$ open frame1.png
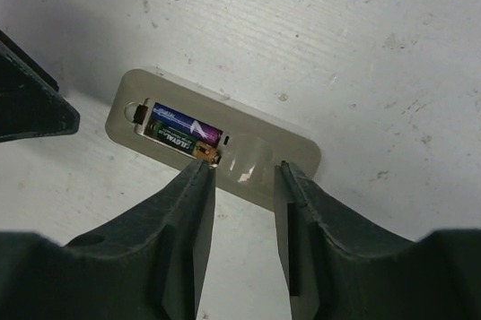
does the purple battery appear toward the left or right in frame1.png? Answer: left
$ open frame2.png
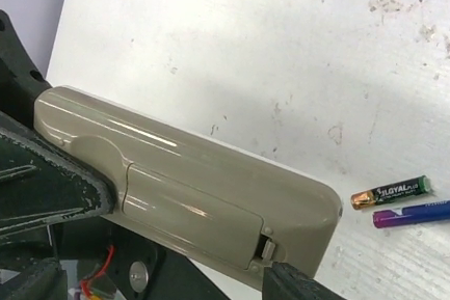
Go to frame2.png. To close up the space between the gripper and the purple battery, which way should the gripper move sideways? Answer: right
